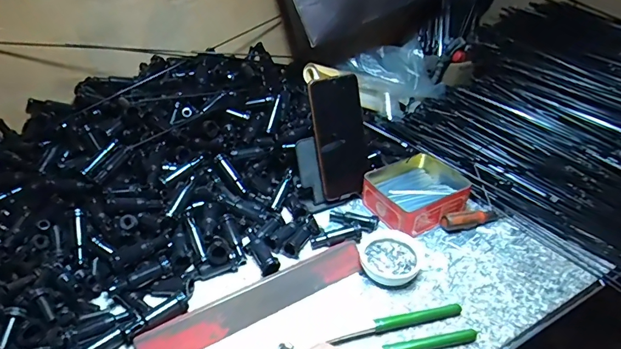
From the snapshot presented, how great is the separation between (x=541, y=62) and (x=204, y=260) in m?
0.60

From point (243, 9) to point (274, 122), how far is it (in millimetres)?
234

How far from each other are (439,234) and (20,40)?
2.129 ft

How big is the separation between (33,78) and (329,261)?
52.0cm

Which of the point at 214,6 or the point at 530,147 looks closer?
the point at 530,147

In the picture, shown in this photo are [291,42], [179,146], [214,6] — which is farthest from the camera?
[291,42]

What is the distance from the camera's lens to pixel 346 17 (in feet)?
2.38

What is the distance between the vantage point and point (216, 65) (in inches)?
25.79

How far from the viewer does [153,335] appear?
1.346 ft

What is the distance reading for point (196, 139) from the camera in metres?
0.60

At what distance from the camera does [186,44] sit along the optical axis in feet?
2.43

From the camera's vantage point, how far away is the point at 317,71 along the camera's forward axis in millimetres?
704

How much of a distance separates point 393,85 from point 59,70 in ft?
1.86

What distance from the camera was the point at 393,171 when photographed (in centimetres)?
61.3

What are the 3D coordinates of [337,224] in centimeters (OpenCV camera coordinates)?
(3.7, 6.8, 56.6)

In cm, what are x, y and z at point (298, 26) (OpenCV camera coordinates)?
(-2.1, -25.7, 71.7)

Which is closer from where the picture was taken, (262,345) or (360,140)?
(262,345)

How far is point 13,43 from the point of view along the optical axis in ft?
1.93

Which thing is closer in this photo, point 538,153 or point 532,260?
point 532,260

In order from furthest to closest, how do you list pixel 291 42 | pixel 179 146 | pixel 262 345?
pixel 291 42, pixel 179 146, pixel 262 345

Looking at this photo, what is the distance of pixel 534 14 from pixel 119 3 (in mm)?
723

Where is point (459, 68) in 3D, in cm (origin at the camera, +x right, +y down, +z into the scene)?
(29.7, -21.1, 81.9)

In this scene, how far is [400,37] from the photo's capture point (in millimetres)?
894
